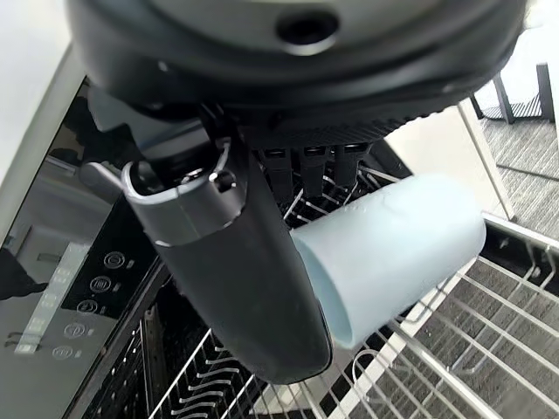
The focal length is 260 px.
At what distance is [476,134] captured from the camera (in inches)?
14.06

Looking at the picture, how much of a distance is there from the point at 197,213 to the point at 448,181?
0.581ft

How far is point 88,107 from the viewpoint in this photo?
14.3cm

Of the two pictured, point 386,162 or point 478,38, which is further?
point 386,162

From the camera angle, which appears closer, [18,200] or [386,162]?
[18,200]

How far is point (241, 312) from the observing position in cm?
6.6

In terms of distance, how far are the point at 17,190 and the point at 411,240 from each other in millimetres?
223

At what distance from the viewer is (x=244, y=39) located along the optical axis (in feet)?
0.127

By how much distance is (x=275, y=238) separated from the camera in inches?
2.51

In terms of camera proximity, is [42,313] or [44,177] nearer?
[44,177]

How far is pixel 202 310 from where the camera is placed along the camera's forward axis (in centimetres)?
6.7

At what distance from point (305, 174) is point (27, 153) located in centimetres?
14.6

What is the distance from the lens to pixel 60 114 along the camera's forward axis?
0.138m

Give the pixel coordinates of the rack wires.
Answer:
[489, 324]

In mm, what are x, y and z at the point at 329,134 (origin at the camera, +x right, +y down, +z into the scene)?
(14, -22, 71)

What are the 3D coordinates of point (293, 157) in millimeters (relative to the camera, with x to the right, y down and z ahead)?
(7, -28, 123)

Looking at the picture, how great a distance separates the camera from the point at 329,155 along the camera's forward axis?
0.122m
